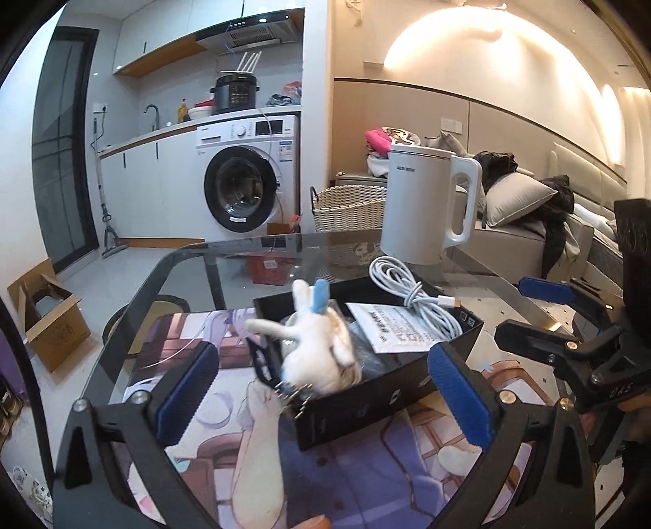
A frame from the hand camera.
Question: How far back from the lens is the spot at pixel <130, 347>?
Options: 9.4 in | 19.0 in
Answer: 9.4 in

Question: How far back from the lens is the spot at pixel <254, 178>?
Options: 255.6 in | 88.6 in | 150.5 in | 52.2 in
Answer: 52.2 in

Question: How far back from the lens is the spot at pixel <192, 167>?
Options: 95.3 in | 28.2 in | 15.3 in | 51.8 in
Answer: 51.8 in

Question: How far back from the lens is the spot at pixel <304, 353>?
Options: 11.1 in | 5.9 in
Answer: 5.9 in

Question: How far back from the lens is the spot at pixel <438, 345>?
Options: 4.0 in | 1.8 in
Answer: 4.0 in

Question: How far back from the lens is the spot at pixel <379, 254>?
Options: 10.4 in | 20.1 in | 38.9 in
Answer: 20.1 in

